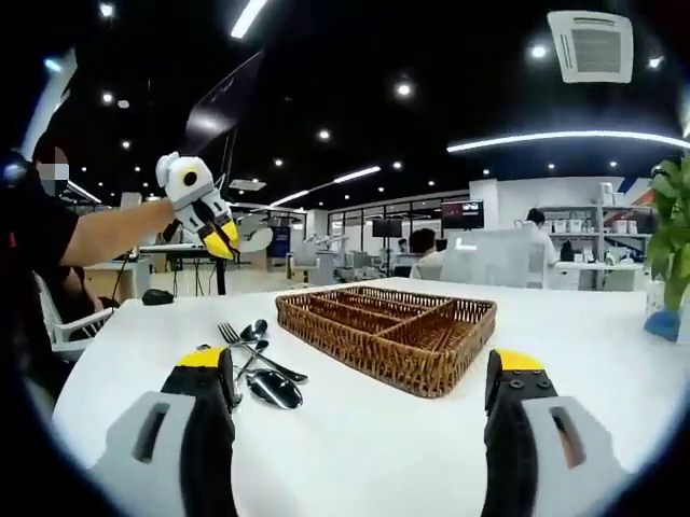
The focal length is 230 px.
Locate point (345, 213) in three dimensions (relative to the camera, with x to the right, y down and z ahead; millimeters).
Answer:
(-305, -977, 5843)

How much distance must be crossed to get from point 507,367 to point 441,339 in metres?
0.269

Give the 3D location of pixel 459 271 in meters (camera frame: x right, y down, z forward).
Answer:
(0.506, 0.102, 1.042)

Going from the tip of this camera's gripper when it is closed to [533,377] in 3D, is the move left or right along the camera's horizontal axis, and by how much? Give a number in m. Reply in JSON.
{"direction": "right", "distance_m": 0.063}

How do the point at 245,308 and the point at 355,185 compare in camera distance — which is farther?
the point at 355,185

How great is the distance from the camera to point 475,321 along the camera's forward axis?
15.00 inches

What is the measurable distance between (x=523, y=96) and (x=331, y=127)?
113.98 inches

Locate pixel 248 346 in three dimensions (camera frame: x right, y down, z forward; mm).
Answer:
(-165, 144, 295)

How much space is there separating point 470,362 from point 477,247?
0.887 meters

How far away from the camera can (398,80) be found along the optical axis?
211.8 cm

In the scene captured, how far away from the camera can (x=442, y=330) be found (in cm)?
36.0

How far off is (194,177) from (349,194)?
5.649m

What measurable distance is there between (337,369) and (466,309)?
0.899ft

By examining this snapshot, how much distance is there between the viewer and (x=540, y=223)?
1.855 meters

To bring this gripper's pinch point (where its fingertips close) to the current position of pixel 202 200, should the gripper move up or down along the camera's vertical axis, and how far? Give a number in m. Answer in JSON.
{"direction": "up", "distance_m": 0.131}

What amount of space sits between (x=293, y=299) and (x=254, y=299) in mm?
244

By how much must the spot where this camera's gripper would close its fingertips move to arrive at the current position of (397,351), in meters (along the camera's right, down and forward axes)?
(0.030, 0.048, 0.088)

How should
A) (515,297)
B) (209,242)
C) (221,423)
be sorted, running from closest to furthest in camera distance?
1. (221,423)
2. (209,242)
3. (515,297)

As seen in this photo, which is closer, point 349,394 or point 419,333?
point 349,394

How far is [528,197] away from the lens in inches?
145.98

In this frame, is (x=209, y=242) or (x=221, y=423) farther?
(x=209, y=242)

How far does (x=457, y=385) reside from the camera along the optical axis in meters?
0.218

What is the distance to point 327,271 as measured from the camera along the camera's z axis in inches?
186.29

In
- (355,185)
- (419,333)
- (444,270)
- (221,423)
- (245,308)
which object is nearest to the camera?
(221,423)

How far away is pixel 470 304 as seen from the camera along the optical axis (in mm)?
394

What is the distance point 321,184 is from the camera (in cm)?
534.8

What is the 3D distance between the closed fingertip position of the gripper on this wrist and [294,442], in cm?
11.8
